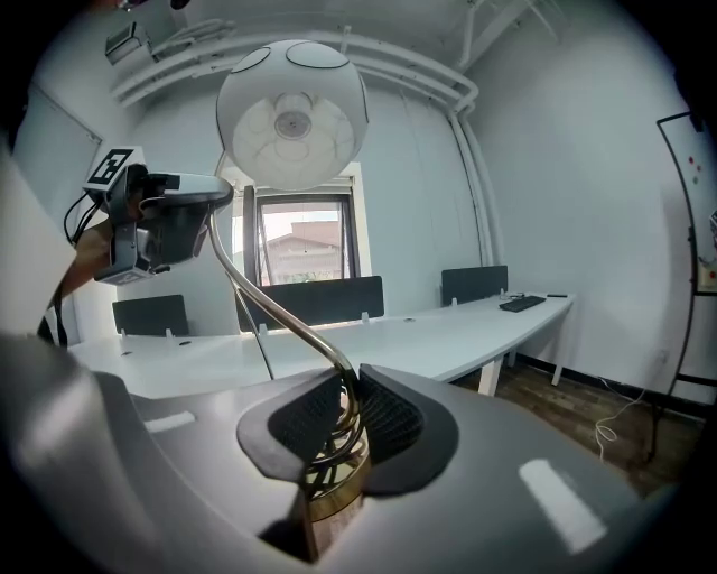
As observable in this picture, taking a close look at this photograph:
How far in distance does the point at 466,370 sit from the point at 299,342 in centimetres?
62.1

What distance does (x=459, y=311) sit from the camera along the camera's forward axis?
3.068 feet

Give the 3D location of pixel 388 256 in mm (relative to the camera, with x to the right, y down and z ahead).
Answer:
(188, -181, 1042)

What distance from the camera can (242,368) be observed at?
460 mm

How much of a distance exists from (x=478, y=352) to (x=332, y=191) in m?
1.266

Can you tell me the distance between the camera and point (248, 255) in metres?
1.010

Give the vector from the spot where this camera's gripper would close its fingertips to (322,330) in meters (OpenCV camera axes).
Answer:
(-0.178, 0.179, 0.737)

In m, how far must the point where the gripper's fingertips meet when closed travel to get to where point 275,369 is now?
0.480

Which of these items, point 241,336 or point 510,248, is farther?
point 510,248

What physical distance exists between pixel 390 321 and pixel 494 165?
1.802m

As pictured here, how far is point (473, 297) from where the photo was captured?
1116 millimetres

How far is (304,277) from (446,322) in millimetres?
960

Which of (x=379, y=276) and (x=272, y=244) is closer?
(x=379, y=276)

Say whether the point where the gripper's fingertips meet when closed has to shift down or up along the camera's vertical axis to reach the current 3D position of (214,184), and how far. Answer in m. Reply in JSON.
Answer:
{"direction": "up", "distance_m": 0.163}

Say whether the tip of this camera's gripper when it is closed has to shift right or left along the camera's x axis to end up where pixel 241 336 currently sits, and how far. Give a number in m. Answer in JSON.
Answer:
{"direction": "left", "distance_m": 0.617}

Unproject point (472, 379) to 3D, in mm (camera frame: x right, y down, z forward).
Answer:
(1046, 866, 1263)

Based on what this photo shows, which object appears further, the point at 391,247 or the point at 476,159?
the point at 476,159

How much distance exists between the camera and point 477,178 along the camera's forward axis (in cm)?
120.2

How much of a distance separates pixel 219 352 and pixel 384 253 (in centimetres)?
100.9

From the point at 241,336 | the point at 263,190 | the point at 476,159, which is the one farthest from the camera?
the point at 476,159

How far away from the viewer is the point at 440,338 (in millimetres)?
595

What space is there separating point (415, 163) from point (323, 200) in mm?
770

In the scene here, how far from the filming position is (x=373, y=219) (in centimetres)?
101.0

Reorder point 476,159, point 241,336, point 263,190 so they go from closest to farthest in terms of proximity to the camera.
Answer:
point 241,336
point 263,190
point 476,159

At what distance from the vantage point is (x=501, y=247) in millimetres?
1229

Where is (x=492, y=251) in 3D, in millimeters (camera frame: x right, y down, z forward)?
(1180, -293, 1248)

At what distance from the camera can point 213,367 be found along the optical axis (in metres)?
0.448
